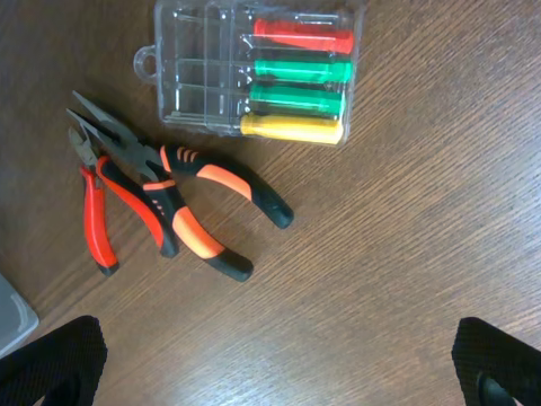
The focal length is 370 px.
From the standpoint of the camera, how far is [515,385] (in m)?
0.070

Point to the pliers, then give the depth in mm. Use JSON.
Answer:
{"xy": [185, 220], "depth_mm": 238}

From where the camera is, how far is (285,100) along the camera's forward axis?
0.198 m

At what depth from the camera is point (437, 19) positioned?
0.178 metres

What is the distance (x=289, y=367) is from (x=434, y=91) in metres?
0.205

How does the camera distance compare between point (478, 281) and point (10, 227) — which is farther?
point (10, 227)

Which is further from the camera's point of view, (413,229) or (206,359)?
(206,359)

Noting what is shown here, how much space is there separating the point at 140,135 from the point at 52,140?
76 millimetres

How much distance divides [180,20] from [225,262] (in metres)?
0.151

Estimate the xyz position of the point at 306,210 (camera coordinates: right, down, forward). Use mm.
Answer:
(22, 4, 227)

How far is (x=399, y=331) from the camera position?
23.1 cm

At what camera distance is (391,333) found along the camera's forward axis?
9.18 inches

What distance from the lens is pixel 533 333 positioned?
207 millimetres

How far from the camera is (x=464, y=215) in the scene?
0.201 meters

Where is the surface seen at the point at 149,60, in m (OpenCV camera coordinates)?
(-0.076, -0.089, 0.229)

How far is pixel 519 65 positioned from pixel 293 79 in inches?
4.37

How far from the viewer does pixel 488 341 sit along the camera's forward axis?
0.260 feet

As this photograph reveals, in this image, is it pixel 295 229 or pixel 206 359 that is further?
pixel 206 359
